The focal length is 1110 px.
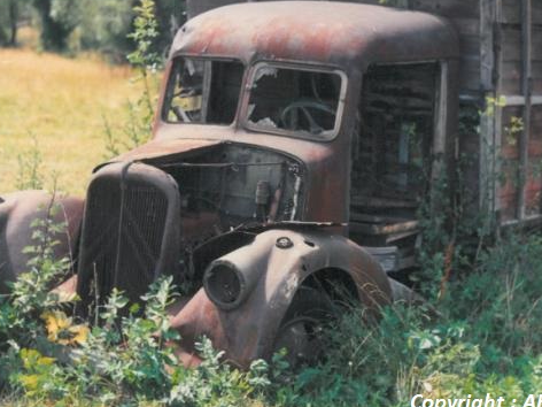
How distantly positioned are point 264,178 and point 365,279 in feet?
2.92

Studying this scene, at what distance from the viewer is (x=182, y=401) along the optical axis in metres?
5.25

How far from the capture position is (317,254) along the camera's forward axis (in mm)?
5719

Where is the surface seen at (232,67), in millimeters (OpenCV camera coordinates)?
(-256, -905, 7373)

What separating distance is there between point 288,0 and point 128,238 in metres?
2.95

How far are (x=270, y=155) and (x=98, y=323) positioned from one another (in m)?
1.38

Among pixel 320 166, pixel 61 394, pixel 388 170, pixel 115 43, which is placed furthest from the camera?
pixel 115 43

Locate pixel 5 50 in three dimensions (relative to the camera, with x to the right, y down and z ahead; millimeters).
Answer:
(-7911, -4566, 33191)

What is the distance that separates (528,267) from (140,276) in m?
3.02

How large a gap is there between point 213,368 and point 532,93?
4.04 meters

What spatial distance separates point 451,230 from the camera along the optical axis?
25.2 feet

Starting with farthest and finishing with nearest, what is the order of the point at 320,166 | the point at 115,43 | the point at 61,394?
the point at 115,43 → the point at 320,166 → the point at 61,394

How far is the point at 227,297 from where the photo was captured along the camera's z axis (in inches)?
217

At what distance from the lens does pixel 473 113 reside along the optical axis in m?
7.57

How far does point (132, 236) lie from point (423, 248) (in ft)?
7.53

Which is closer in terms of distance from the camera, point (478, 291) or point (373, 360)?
point (373, 360)

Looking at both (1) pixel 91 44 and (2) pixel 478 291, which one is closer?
(2) pixel 478 291

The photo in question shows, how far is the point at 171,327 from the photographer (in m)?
5.59

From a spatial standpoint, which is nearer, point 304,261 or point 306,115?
point 304,261

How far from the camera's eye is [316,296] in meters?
5.94

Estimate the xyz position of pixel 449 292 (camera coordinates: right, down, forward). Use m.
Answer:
(1.15, 0.57, 7.13)

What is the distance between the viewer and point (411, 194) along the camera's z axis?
7692mm

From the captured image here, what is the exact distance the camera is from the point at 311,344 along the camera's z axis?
592cm
